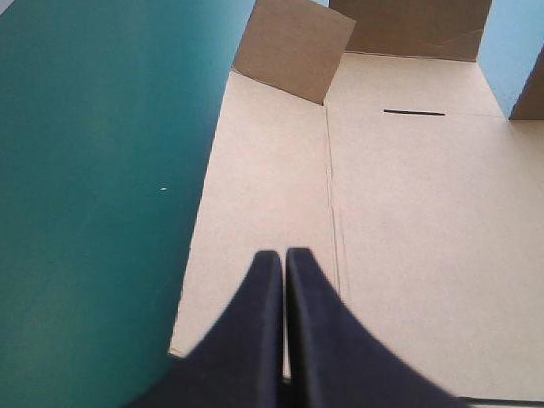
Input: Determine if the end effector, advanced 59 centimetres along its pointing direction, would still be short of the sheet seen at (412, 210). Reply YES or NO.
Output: NO
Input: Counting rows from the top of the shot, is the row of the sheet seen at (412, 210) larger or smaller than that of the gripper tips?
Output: Smaller
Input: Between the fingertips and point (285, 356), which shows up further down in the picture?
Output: Point (285, 356)
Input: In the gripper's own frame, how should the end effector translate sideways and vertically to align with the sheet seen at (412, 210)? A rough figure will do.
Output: Right 10 centimetres, down 10 centimetres
